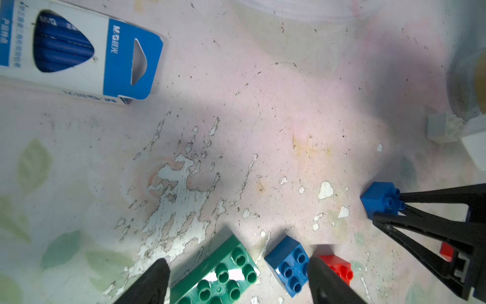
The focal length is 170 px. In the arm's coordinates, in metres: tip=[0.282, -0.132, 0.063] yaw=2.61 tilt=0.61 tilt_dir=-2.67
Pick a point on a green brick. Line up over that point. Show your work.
Green brick: at (225, 274)
Spot straight below the gripper: (216, 229)
Offset right in the picture ~ 0.003 m
Offset up in the picture ~ -0.026 m
Picture right, in the arm's axes = (cos(yaw), sin(yaw)) = (cos(2.61), sin(2.61)) = (-0.862, 0.507)
Picture up, in the arm's axes = (-sin(yaw), cos(yaw)) = (-0.507, -0.862)
Move = offset right * picture right + offset up * picture up = 0.003 * (-0.862, 0.507) + (-0.026) * (-0.507, -0.862) = (0.011, 0.024) m
New position = tip + move = (0.282, -0.132) + (0.011, 0.024) = (0.293, -0.108) m
Length of the move = sqrt(0.011**2 + 0.024**2) = 0.026 m
Already lined up (within 0.02 m)? 0.026 >= 0.02, so no
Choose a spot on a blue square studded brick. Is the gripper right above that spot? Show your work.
Blue square studded brick: at (287, 260)
Spot straight below the gripper: (216, 229)
Offset right in the picture ~ 0.056 m
Offset up in the picture ~ -0.025 m
Picture right, in the arm's axes = (cos(yaw), sin(yaw)) = (cos(2.61), sin(2.61)) = (-0.862, 0.507)
Picture up, in the arm's axes = (-sin(yaw), cos(yaw)) = (-0.507, -0.862)
Move = offset right * picture right + offset up * picture up = 0.056 * (-0.862, 0.507) + (-0.025) * (-0.507, -0.862) = (-0.036, 0.050) m
New position = tip + move = (0.282, -0.132) + (-0.036, 0.050) = (0.246, -0.082) m
Length of the move = sqrt((-0.036)**2 + 0.050**2) = 0.062 m
Lined up (within 0.02 m)? 0.062 >= 0.02, so no
